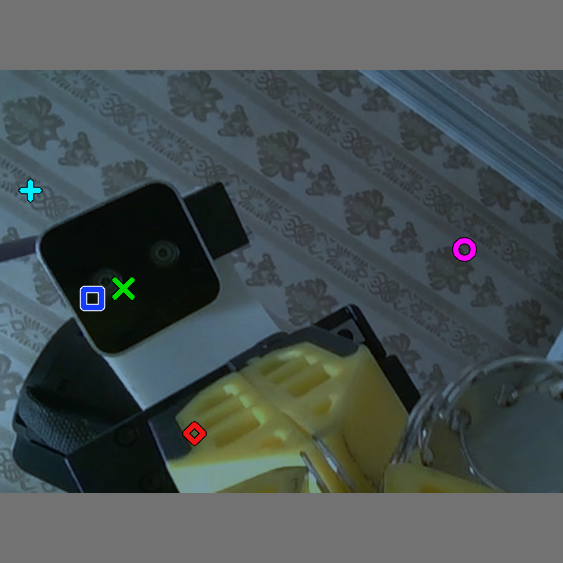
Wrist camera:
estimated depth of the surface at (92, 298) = 16.9cm
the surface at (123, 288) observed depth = 17.2cm
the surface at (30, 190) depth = 72.4cm
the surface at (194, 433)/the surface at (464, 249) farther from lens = The surface at (464, 249)
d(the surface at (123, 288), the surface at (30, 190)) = 61.8cm
